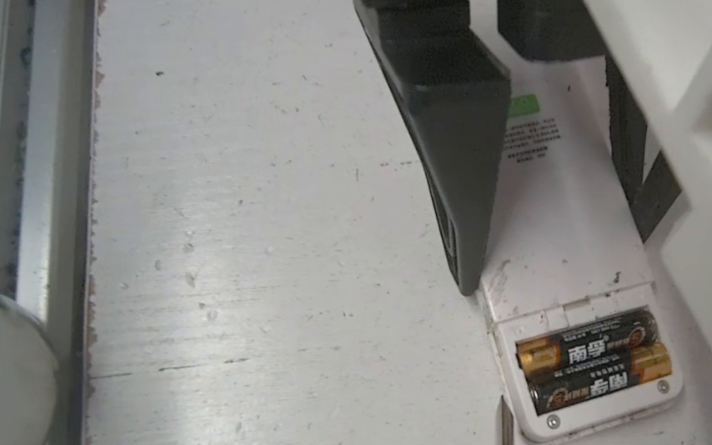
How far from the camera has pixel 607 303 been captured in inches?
5.93

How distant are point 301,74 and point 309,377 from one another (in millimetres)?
108

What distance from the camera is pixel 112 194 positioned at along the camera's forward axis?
0.211 m

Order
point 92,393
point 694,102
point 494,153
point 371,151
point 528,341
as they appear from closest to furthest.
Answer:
point 694,102
point 494,153
point 528,341
point 92,393
point 371,151

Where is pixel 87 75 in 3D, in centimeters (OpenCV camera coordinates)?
(-9.0, -4.5, 23.5)

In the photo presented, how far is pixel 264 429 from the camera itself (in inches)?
6.69

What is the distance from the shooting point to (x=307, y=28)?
0.776 ft

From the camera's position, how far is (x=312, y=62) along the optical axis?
0.753 ft

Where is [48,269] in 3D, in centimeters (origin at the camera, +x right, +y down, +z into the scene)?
(-9.1, 1.7, 19.9)

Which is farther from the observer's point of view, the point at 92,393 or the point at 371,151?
the point at 371,151

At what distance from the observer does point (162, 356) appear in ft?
0.603

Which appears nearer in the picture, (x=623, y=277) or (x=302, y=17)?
(x=623, y=277)

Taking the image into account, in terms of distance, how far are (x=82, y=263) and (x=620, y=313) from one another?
0.170 m

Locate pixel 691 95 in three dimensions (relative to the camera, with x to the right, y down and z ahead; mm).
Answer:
(42, -15, 66)

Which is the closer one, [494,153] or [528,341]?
[494,153]

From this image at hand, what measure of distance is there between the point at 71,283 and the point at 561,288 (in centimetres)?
15.3

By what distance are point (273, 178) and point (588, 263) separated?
0.364ft

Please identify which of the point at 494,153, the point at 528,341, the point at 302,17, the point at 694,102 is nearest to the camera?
the point at 694,102

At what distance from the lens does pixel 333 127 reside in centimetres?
21.6

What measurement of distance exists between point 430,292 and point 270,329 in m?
0.052

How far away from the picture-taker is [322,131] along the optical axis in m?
0.216

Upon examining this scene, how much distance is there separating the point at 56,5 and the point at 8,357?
13.3 centimetres

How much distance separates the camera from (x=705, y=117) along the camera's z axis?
0.212ft
